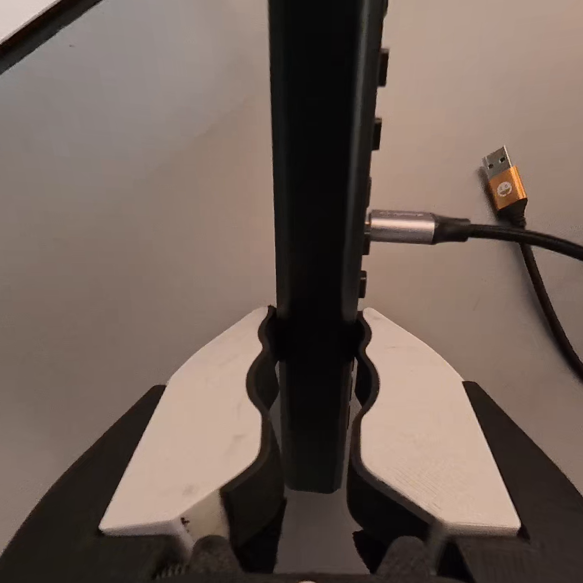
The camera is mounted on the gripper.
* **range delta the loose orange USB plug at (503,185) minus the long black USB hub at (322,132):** 4.2 inches
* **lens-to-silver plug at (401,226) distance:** 4.5 inches
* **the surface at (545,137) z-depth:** 8.4 inches
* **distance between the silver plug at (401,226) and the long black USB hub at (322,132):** 1.5 inches
